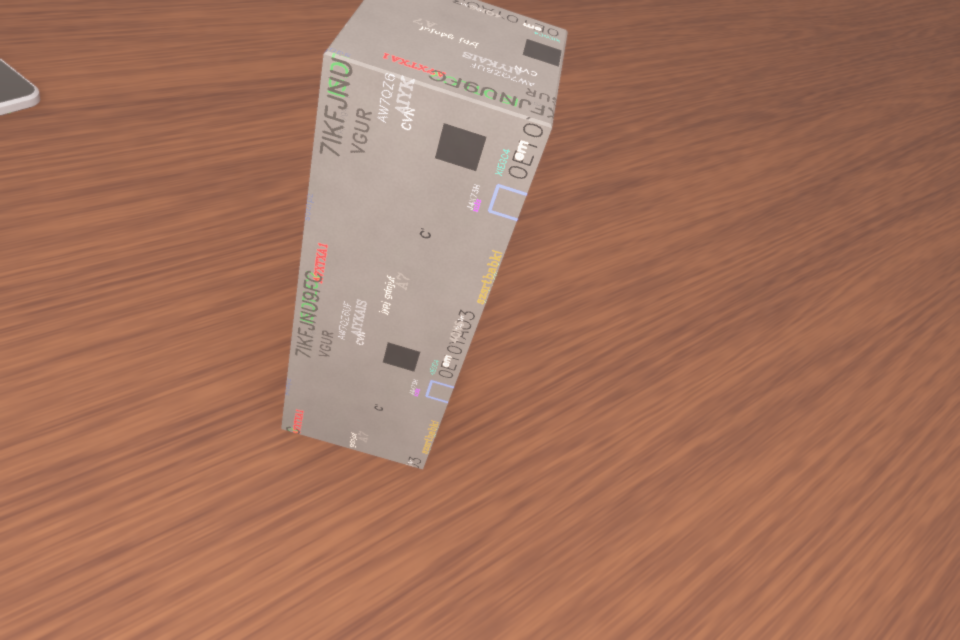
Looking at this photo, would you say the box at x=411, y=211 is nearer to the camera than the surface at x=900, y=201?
yep
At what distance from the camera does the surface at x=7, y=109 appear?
43.9 cm
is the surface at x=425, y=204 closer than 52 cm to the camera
yep
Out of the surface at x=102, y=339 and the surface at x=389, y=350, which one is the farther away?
the surface at x=102, y=339
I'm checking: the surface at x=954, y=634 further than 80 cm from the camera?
nope
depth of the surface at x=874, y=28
106.4 cm
